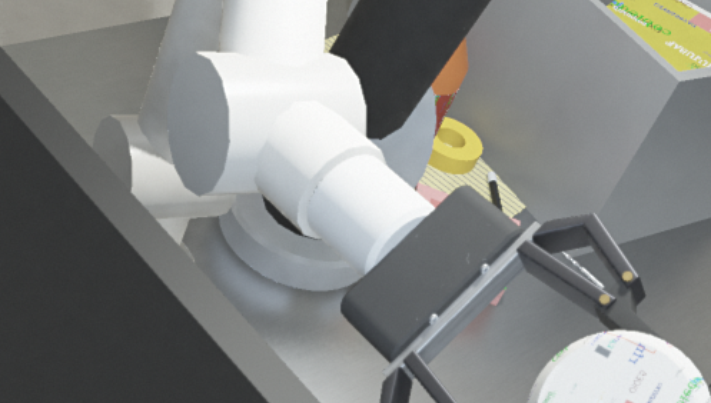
> Depth-wise, pixel (318, 275) or pixel (209, 323): which comes first?
Pixel (209, 323).
> What is the depth value of pixel (298, 110)?
67.5 centimeters.
> Give me the range from the camera to pixel (584, 52).
120.2 centimeters.
> Depth to pixel (472, 287), please.
61.2 centimeters.
> is pixel (22, 207) closer than 40 centimeters to the camera
No.
> Tell me the distance between the camera and pixel (505, 160).
130.3 centimeters.
> Give the 3D distance separating pixel (318, 275) and pixel (584, 52).
34.1 centimeters.
